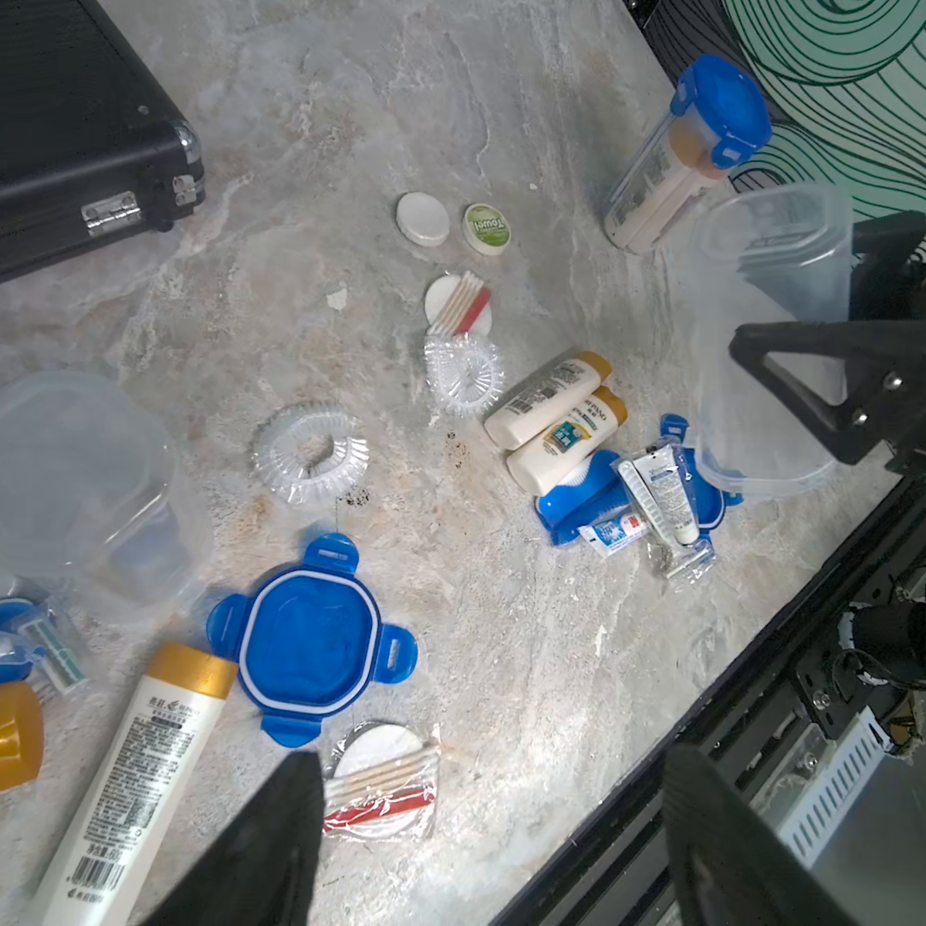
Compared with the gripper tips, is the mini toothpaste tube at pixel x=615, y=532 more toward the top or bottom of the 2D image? The mini toothpaste tube at pixel x=615, y=532 is nearer the top of the 2D image than the gripper tips.
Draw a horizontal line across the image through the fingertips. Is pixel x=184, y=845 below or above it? Pixel x=184, y=845 appears below the fingertips in the image.
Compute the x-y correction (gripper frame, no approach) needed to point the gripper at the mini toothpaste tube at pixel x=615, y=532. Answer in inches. It's 4.1 inches to the right and 5.9 inches down.
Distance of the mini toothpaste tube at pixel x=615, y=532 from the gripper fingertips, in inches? Something like 13.9 inches.
